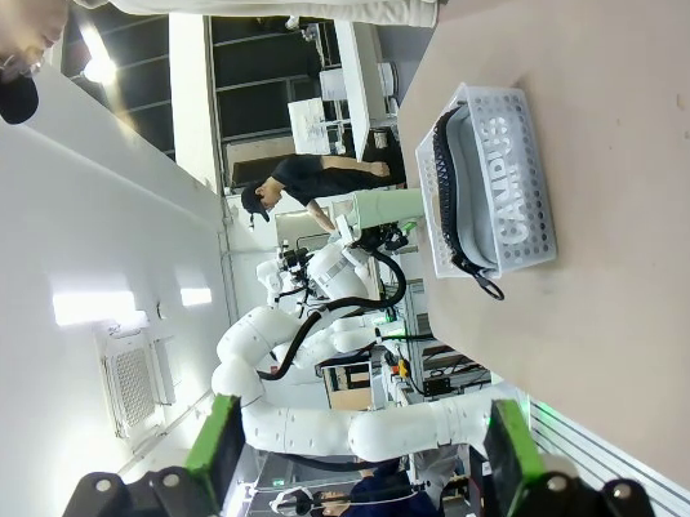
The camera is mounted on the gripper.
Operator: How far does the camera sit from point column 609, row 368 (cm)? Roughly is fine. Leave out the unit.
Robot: 45
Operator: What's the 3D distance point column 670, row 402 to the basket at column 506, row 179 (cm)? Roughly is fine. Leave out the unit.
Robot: 29
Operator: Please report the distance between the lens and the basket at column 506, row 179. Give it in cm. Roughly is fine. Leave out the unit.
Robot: 49
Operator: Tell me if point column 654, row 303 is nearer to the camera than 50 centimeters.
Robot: Yes.
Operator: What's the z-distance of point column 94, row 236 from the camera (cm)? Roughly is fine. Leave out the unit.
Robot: 336
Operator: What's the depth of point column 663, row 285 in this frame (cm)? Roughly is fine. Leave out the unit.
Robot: 33
